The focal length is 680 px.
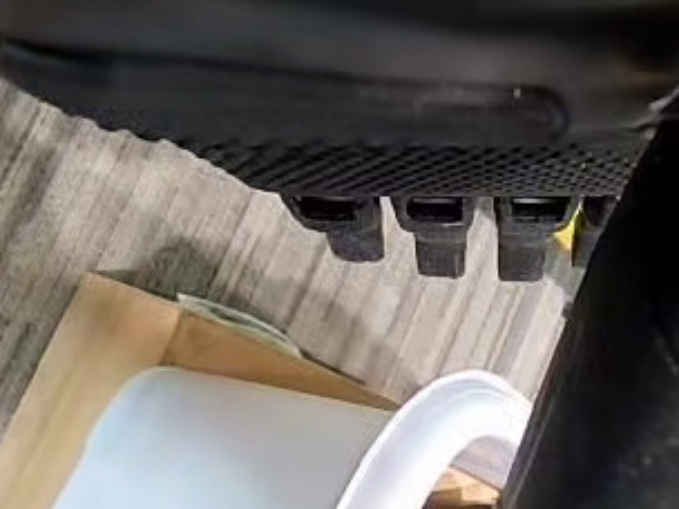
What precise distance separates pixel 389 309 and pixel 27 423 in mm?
397

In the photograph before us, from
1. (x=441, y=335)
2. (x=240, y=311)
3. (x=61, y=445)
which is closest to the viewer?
(x=61, y=445)

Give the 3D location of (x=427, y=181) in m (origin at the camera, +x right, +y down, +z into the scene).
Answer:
(0.014, -0.012, 0.112)

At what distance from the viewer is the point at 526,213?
0.491ft

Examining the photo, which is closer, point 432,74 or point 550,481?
point 432,74

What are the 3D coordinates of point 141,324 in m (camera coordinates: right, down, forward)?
(-0.154, 0.059, 0.594)

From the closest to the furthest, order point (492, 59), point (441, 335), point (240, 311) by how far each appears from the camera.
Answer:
point (492, 59) < point (240, 311) < point (441, 335)

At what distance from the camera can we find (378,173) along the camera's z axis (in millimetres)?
110

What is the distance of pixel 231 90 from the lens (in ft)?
0.222

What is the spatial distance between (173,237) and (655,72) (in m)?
0.654

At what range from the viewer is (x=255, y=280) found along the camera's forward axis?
742 millimetres

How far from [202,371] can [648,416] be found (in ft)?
1.609

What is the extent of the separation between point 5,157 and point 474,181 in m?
0.566

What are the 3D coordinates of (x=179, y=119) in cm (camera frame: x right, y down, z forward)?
(-1.5, -1.3, 7.4)

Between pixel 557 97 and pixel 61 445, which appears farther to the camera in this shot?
pixel 61 445

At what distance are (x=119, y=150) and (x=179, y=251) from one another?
10.2 centimetres

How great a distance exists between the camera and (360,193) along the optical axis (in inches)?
4.75

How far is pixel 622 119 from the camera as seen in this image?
0.063 metres

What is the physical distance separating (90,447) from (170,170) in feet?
0.847

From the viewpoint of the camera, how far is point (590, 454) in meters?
0.074

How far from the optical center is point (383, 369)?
870 mm

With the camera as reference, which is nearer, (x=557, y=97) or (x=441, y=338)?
(x=557, y=97)

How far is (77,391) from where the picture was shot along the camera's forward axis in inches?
24.07
